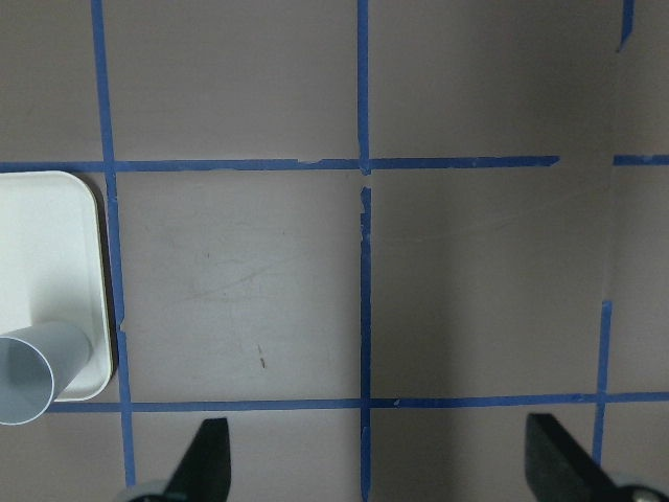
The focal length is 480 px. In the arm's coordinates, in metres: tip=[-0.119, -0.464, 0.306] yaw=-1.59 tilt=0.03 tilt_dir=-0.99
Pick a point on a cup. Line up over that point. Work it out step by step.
Cup: at (43, 356)
Going straight down, the gripper lands at: (344, 280)
Offset right in the picture ≈ -0.249 m
Offset up in the picture ≈ -0.042 m
Picture right, in the arm's axes = (cos(yaw), sin(yaw)) = (cos(-1.59), sin(-1.59)) = (-0.019, -1.000)
Picture up, in the arm's axes = (-sin(yaw), cos(yaw)) = (1.000, -0.019)
Move = offset right × picture right + offset up × picture up = -0.249 × (-0.019, -1.000) + (-0.042) × (1.000, -0.019) = (-0.037, 0.250) m
New position = tip + move = (-0.119, -0.464) + (-0.037, 0.250) = (-0.156, -0.214) m
Distance to move = √((-0.037)² + 0.250²) = 0.253 m
Lined up already (within 0.02 m)? 0.253 ≥ 0.02, so no
